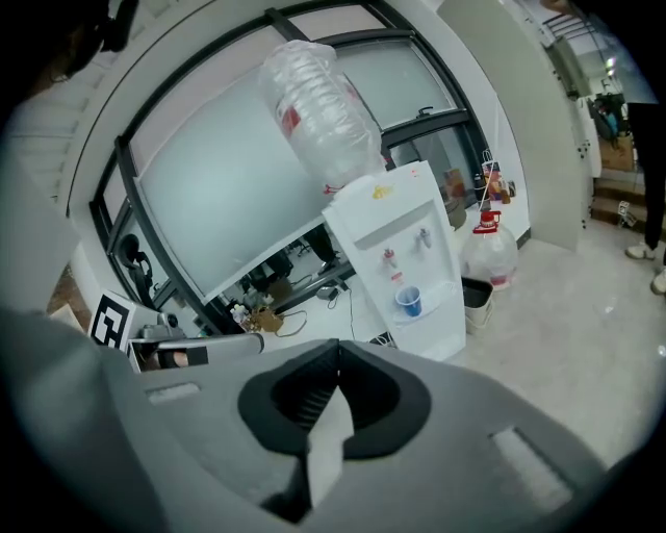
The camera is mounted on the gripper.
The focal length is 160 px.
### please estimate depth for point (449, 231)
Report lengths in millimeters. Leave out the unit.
389

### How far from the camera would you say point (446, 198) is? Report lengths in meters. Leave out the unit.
1.209

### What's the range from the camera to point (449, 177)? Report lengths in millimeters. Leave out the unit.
1136

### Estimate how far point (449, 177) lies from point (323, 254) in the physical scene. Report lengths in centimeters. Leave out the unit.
132.7

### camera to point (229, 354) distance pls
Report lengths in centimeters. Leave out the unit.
12.6

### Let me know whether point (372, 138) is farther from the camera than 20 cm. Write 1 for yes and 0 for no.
1

